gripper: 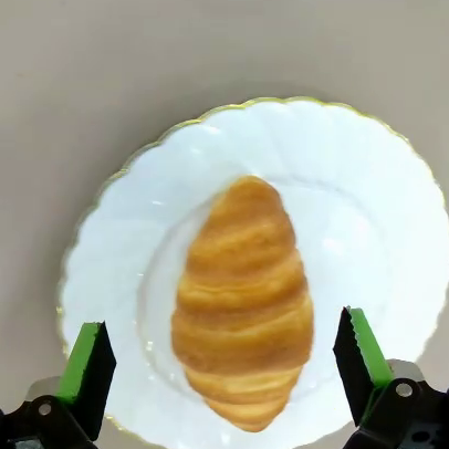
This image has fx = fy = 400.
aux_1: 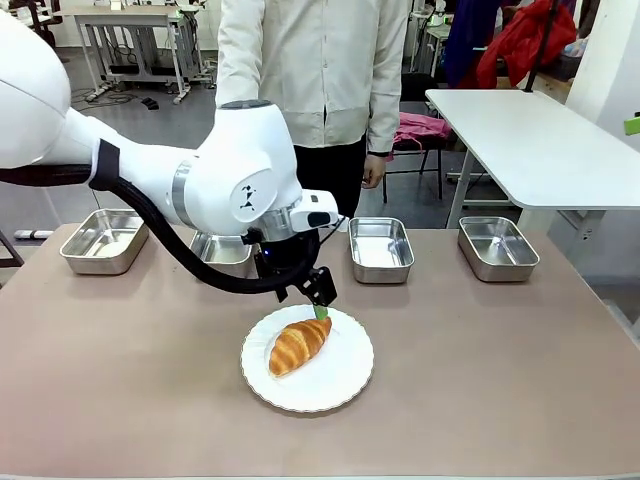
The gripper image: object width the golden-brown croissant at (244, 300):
65 millimetres
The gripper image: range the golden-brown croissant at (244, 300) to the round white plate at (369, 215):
85 millimetres
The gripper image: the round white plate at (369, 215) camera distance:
196 millimetres
